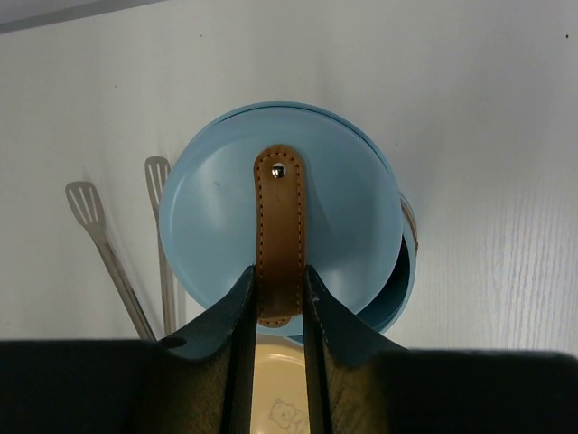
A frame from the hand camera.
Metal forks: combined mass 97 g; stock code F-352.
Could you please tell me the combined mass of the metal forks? The combined mass of the metal forks is 97 g.
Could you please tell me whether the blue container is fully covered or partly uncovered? Partly uncovered
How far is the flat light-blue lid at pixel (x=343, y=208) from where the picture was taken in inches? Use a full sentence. Seen from the camera, the flat light-blue lid at pixel (x=343, y=208) lies at a depth of 5.5 inches.
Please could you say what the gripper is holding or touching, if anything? The gripper is holding a brown, leather-like strap with stitched edges.
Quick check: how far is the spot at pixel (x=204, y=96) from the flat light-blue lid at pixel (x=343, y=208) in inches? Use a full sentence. The estimated distance from the flat light-blue lid at pixel (x=343, y=208) to the spot at pixel (x=204, y=96) is 12.3 inches.
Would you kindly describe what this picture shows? A dark gripper holds a brown strap on a light-blue round lid above a blue container, with two metal forks and a cream-coloured round item nearby on a pale surface.
